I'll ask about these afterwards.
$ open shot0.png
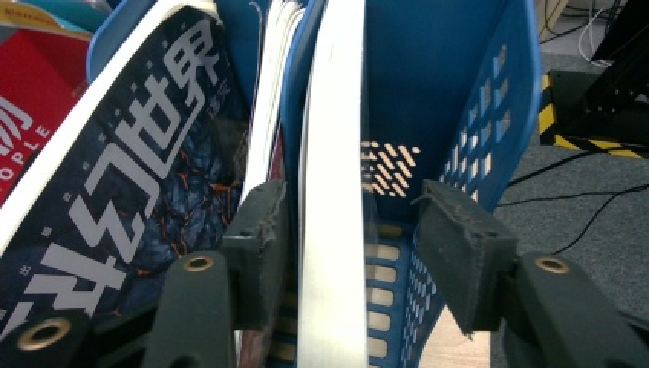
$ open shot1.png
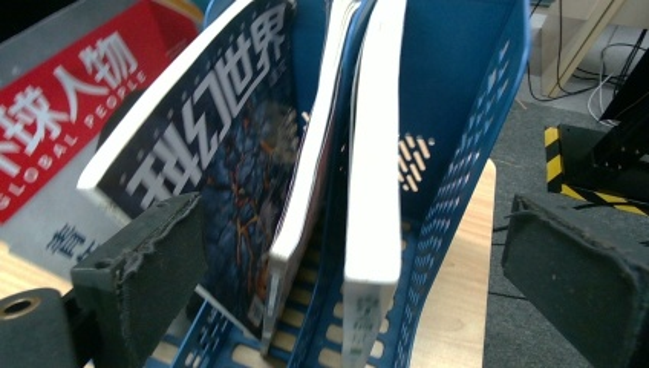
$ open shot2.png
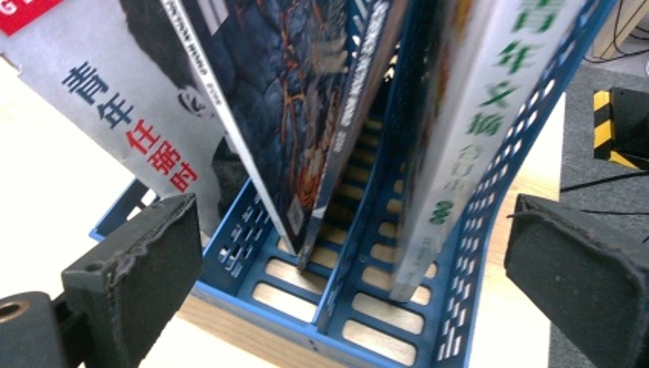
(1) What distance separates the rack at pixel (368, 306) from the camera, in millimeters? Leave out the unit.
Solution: 275
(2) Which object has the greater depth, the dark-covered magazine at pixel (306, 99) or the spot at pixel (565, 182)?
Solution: spot at pixel (565, 182)
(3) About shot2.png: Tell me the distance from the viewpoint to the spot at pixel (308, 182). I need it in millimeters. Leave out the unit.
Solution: 286
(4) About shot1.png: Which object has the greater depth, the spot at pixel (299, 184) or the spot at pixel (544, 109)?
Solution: spot at pixel (544, 109)
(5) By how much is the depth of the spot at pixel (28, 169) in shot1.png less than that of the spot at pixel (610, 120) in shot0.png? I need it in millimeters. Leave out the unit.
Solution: 912
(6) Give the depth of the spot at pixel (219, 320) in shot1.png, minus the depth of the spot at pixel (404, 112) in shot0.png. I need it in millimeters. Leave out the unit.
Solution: 81
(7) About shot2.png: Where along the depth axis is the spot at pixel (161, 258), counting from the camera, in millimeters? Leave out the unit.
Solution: 72
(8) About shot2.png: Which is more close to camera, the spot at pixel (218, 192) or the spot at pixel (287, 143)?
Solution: spot at pixel (287, 143)
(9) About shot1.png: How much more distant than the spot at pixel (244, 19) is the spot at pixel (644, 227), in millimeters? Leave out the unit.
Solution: 852
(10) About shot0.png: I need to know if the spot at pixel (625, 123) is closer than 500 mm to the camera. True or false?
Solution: false
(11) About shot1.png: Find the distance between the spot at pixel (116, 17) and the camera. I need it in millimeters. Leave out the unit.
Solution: 216
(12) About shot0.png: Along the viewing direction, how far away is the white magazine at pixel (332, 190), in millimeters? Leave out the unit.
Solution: 105
